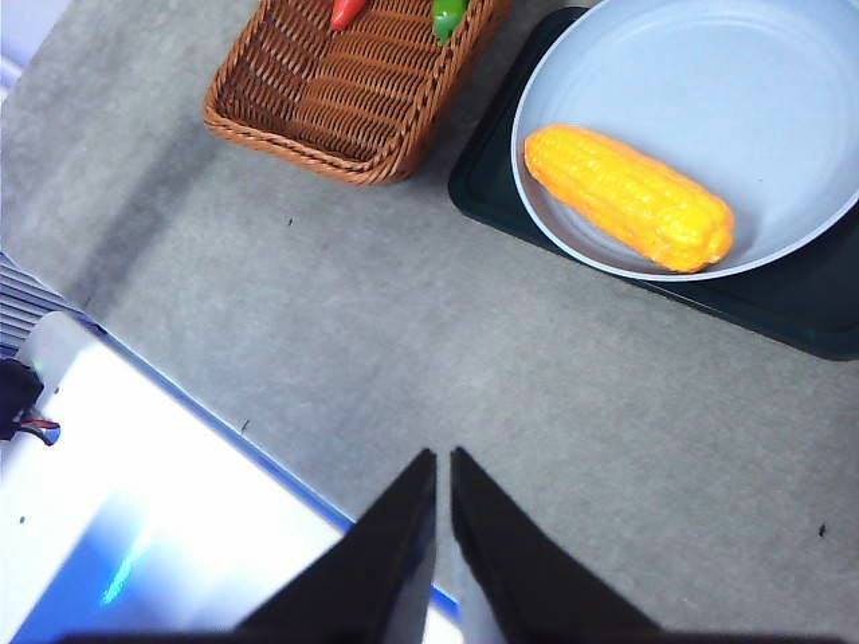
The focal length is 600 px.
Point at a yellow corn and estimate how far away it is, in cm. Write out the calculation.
Location: (627, 193)
Edges: (530, 135), (726, 252)
Size in the image = sqrt((726 - 530)**2 + (252 - 135)**2) = 228 px
Physical size ~ 12.9 cm
Depth = focal length * physical size / size in the image = 600 * 12.9 / 228 = 33.9 cm
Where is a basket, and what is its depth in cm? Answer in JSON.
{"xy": [346, 103], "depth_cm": 46.5}
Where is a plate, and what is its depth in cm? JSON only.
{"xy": [732, 90], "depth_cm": 35.3}
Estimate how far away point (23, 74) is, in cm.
70.1
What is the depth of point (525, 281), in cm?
37.2
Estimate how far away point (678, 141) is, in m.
0.357
